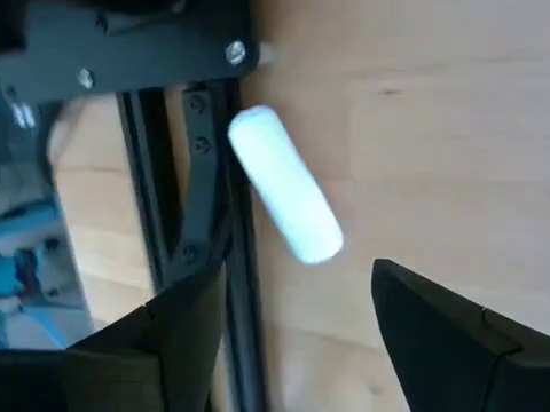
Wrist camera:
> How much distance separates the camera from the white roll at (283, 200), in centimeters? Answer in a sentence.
The white roll at (283, 200) is at a depth of 18 cm.
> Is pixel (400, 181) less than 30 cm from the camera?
yep
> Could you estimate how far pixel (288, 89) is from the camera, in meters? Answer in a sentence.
The estimated depth of pixel (288, 89) from the camera is 0.18 m.
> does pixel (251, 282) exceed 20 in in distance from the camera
nope
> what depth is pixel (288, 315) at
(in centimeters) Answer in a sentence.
The camera is separated from pixel (288, 315) by 23 cm.
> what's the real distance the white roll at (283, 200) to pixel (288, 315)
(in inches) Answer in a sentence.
Measured in 3D, the distance from the white roll at (283, 200) to pixel (288, 315) is 3 in.
